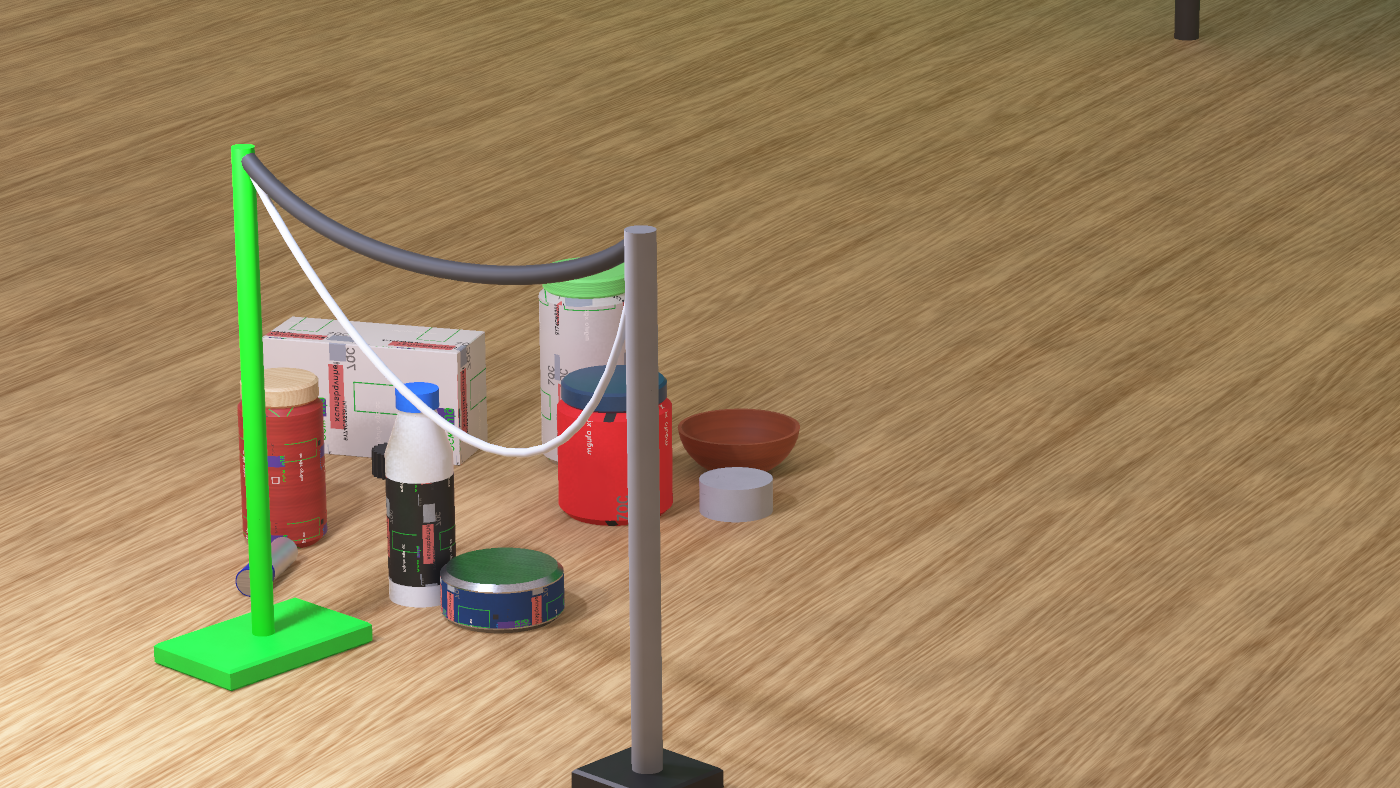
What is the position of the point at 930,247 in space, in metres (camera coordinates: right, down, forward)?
(0.212, -0.134, 3.713)

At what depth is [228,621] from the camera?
107.54 inches

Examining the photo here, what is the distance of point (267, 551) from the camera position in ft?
8.818

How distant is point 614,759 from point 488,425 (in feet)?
2.454

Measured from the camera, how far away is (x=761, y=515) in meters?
2.974

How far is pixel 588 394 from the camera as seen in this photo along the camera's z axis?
293.6 cm

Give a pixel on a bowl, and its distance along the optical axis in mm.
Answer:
[739, 438], 3118 mm

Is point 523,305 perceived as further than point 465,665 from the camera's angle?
Yes

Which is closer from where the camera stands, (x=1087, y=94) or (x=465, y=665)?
(x=465, y=665)

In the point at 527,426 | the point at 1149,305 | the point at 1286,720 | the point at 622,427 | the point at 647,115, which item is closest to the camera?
the point at 1286,720

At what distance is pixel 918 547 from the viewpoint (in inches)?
114.60

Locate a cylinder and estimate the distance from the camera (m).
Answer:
(736, 494), 2.962 m

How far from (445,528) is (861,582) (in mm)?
296

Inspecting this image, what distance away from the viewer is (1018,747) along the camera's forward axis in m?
2.543

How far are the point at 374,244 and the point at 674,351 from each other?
878mm

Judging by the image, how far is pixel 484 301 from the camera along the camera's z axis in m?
3.550

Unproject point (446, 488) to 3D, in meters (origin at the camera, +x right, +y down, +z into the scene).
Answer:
(-0.174, 0.065, 2.784)

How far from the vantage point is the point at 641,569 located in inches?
95.59

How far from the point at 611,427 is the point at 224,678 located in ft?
1.352
